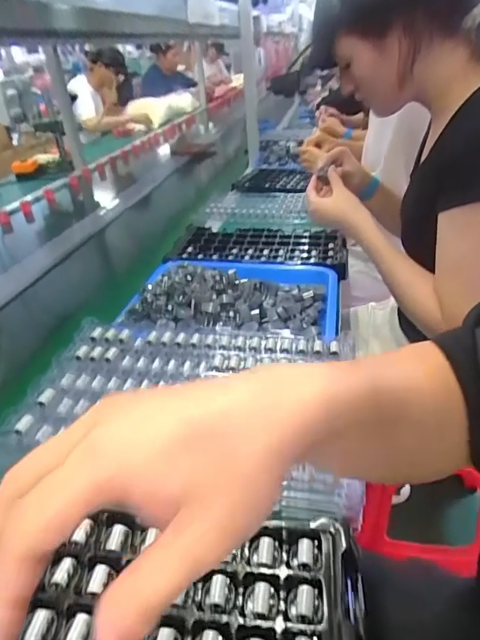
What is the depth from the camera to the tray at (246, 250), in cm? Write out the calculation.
Edges: (178, 239), (347, 258)
Real size across the line of sight: about 35.7 cm
Size in the image = sqrt((347 - 178)^2 + (258 - 239)^2) = 170 px
Focal length: about 440 px
Depth = focal length * real size / size in the image = 440 * 35.7 / 170 = 92.4 cm
